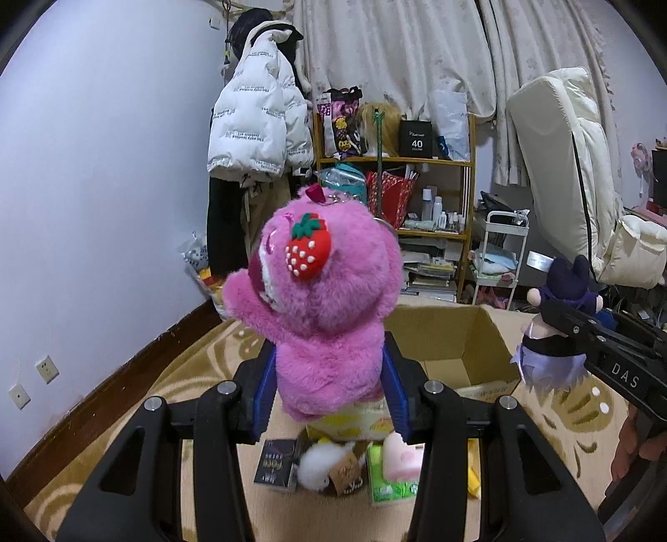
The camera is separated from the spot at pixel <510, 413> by 5.4 cm.
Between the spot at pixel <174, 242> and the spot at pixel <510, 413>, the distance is 127.7 cm.
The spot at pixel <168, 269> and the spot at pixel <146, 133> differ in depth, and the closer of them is the spot at pixel <146, 133>.
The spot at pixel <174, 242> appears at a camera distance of 104.6 cm.
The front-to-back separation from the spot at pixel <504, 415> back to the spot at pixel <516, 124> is 74.0 cm.
